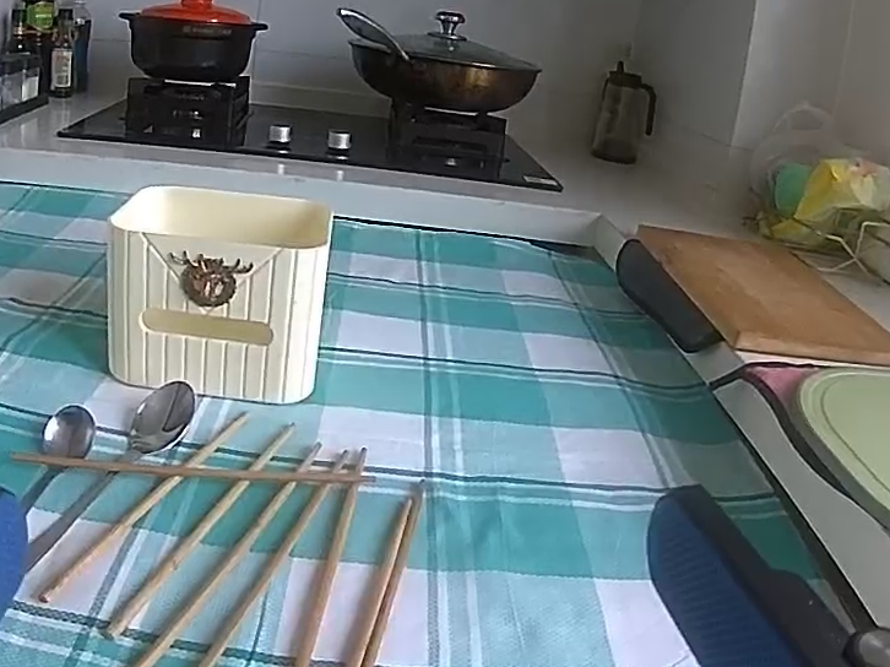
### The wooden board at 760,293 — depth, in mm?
Around 678 mm.

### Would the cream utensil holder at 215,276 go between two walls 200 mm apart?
Yes

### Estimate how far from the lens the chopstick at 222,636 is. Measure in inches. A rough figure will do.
About 13 in.

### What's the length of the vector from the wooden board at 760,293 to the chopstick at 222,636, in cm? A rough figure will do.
Straight line: 61 cm.

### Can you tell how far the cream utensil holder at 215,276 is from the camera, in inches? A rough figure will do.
I'd estimate 21 in.

